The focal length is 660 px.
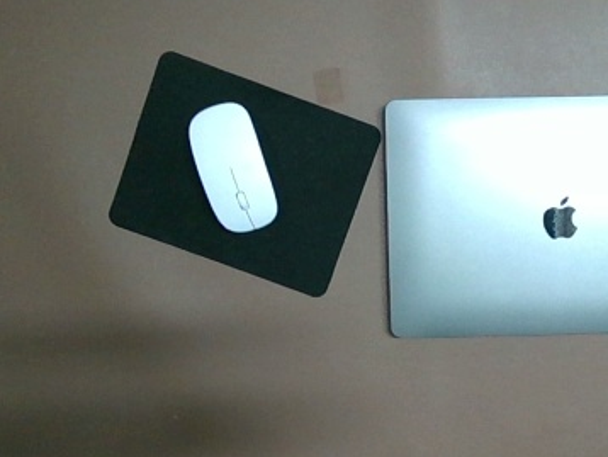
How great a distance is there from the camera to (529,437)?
22.85 inches

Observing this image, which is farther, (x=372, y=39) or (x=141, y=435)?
(x=141, y=435)

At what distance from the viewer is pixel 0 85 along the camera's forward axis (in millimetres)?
635

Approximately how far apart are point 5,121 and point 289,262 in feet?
0.924

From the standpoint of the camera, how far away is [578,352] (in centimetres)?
57.1

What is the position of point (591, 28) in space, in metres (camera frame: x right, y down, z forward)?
(0.252, -0.176, 0.558)

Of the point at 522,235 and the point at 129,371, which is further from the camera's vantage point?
the point at 129,371

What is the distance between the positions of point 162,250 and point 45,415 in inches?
7.67

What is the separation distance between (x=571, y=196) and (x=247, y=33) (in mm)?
319

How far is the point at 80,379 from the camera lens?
2.095 feet

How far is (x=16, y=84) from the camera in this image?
0.633 m

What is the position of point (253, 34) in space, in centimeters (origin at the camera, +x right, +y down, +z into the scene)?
(-4.1, -16.9, 60.1)

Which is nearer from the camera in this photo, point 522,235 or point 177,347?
point 522,235

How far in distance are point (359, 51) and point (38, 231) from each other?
1.091 ft

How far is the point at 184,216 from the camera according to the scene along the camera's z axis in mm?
617

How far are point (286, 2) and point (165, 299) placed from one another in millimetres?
286

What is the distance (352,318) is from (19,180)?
1.064 feet

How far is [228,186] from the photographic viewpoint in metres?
0.586

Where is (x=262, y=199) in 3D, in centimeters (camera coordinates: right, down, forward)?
(-3.4, -2.4, 58.7)

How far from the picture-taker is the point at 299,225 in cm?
60.2

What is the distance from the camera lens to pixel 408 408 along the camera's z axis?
596 mm
